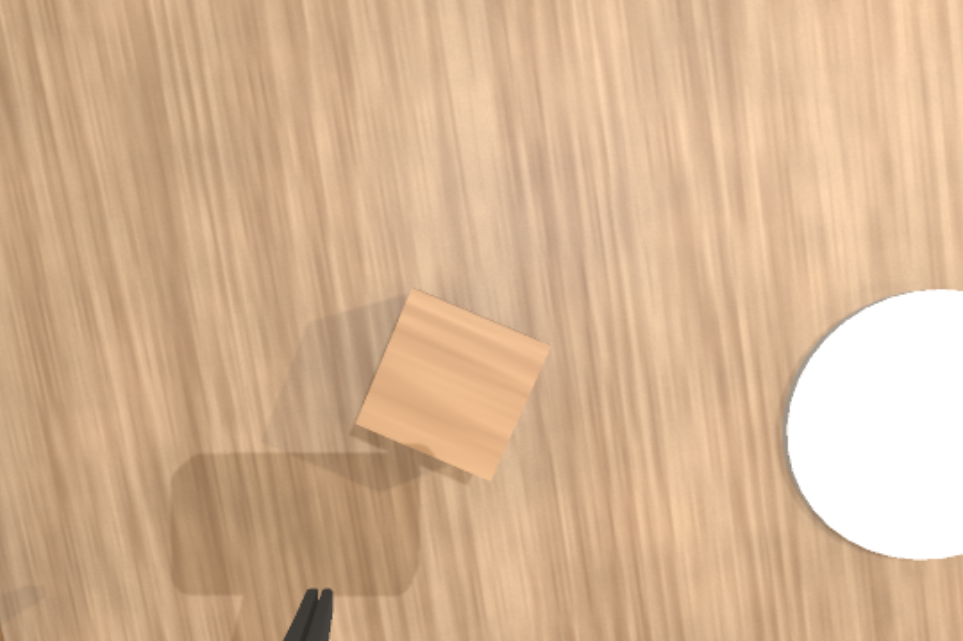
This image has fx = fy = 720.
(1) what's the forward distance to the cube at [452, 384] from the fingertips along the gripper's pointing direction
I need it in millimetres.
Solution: 88 millimetres.
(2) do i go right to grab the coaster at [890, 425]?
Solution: Yes.
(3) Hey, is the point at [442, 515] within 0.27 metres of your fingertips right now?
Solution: Yes.
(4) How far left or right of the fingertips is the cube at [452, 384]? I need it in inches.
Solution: Right 1.3 inches.
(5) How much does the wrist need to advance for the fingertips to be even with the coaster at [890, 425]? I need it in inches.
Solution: 4.8 inches.
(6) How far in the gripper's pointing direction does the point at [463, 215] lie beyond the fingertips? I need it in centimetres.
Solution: 14.1 centimetres.
